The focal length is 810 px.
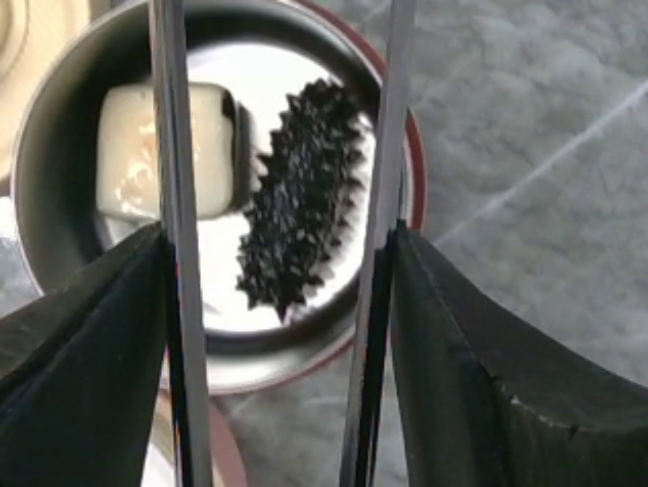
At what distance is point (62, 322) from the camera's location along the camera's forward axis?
9.6 cm

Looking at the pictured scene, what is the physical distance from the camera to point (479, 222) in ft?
0.874

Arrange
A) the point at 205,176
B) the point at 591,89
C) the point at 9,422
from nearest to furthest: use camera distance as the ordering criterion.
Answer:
1. the point at 9,422
2. the point at 205,176
3. the point at 591,89

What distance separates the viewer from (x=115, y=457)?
0.110m

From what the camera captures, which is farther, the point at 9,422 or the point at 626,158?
the point at 626,158

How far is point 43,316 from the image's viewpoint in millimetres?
100

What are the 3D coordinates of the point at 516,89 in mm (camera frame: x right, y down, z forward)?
(63, -51, 262)

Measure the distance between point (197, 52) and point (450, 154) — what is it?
89mm

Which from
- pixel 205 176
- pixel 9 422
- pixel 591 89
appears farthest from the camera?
pixel 591 89

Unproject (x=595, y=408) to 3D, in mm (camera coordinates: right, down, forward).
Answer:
(23, 13, 69)

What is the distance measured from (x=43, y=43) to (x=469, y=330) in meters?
0.209

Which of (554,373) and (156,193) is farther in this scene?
(156,193)

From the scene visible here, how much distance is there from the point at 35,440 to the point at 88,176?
0.591 ft

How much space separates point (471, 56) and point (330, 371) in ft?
0.374

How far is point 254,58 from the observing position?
25.6 centimetres

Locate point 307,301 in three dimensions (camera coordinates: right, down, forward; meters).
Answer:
(-0.005, 0.017, 0.254)

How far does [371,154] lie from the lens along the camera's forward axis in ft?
0.826

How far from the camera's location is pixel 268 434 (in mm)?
277

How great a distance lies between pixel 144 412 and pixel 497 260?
165 millimetres

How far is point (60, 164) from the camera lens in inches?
9.24

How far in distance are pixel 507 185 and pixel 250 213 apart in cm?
8.5

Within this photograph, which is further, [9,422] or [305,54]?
[305,54]

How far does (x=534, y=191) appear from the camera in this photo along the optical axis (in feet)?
0.868
